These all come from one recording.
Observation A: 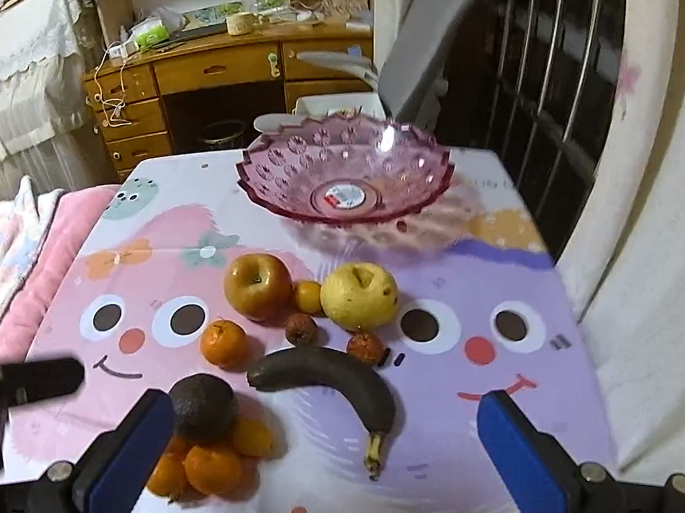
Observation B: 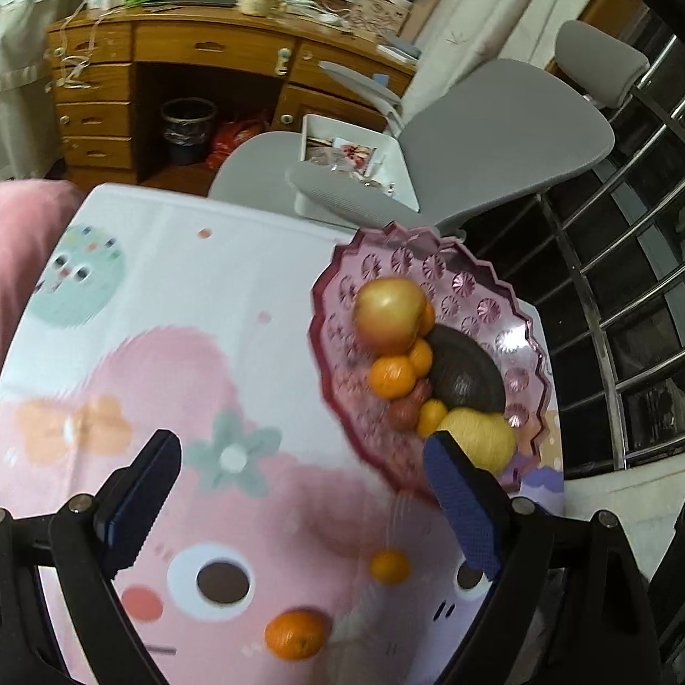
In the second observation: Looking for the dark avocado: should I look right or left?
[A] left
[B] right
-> B
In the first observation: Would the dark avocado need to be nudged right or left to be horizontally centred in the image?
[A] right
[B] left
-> A
